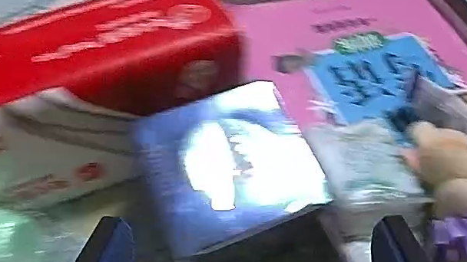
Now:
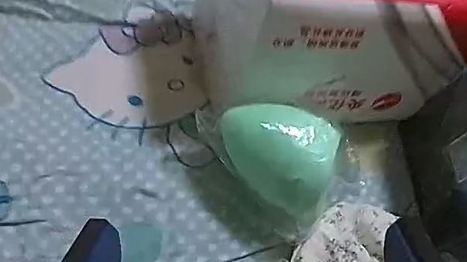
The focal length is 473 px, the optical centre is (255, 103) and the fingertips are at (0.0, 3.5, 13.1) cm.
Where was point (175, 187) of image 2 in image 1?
out of view
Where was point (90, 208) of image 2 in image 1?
out of view
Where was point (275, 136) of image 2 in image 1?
out of view
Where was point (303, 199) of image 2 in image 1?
out of view
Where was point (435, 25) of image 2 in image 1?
[65, 104]
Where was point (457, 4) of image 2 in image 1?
[88, 73]
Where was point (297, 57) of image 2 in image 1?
out of view
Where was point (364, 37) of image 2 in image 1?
[5, 139]
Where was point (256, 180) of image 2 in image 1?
out of view
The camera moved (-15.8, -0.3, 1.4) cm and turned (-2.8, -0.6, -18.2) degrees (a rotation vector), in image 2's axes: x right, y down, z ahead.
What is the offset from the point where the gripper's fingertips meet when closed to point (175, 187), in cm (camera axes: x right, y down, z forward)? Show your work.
Match in image 1: out of view, so can't triangulate
Depth ≈ 19.3 cm
Right of the camera ≈ -3.4 cm
Down from the camera ≈ 3.5 cm
Offset = (right, down, depth) − fingertips = (-3.4, 3.5, 19.3) − (0.0, 3.5, 13.1) = (-3.4, 0.0, 6.2) cm
Between the fingers? no
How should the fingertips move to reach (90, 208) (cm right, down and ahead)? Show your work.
Match in image 1: out of view, so can't triangulate
Depth ≈ 17.2 cm
Right of the camera ≈ -6.4 cm
Down from the camera ≈ 4.1 cm
Offset = (right, down, depth) − fingertips = (-6.4, 4.1, 17.2) − (0.0, 3.5, 13.1) = (-6.4, 0.6, 4.1) cm
Between the fingers? no
